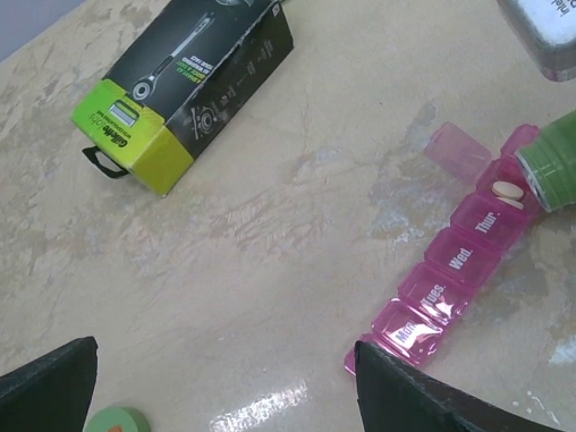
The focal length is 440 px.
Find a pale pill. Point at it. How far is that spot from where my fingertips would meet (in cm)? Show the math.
Where the fingertips would meet: pixel (224, 348), depth ≈ 14.8 cm
Pale pill: pixel (505, 189), depth ≈ 28.9 cm
Forward = object depth − fingertip depth = 28.9 − 14.8 = 14.1 cm
Right of the fingertips ≈ 17.7 cm
Down from the fingertips ≈ -8.1 cm
Straight-line distance = √(forward² + right² + down²) = √(14.1² + 17.7² + (-8.1)²) = 24.0 cm
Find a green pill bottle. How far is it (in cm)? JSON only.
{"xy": [562, 163], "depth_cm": 22.8}
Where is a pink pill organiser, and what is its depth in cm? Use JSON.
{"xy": [464, 254], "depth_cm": 27.2}
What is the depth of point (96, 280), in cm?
38.9
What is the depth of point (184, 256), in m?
0.367
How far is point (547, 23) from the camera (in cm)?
12.2
